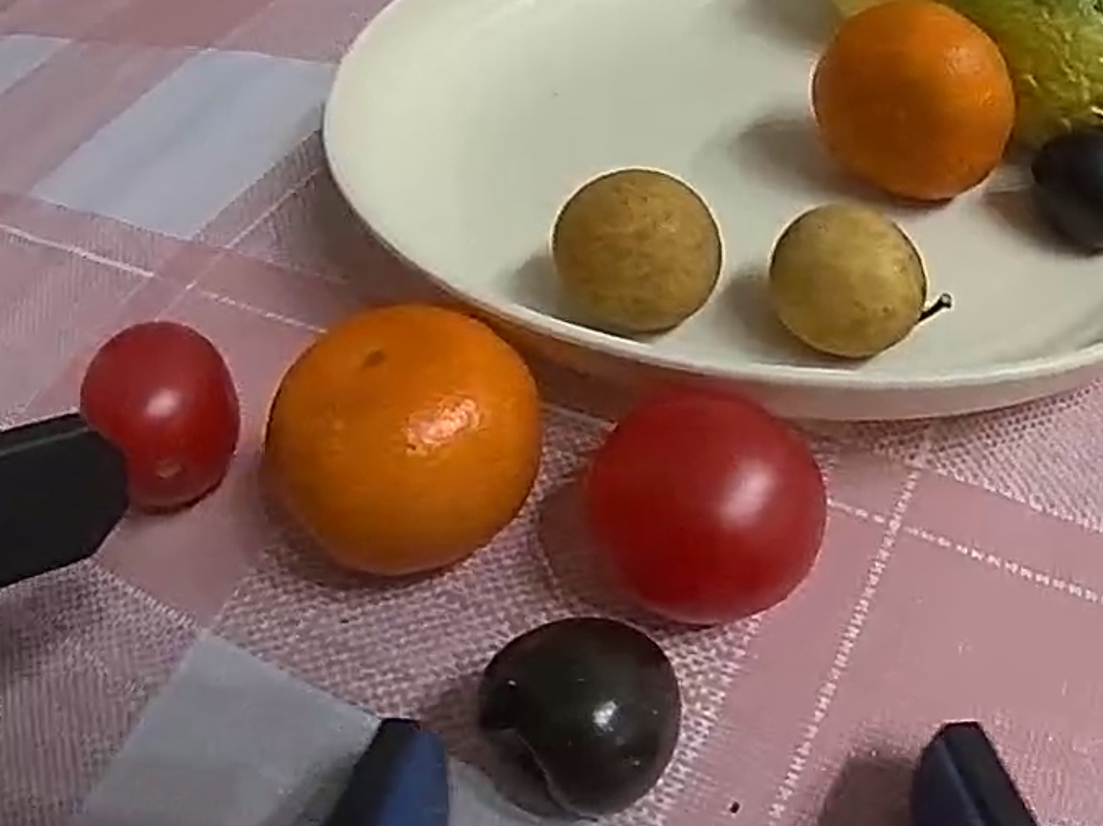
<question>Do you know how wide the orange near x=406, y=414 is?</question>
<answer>3.8cm</answer>
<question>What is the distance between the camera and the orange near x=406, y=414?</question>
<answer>12.9cm</answer>
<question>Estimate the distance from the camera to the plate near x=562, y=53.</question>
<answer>23.6cm</answer>
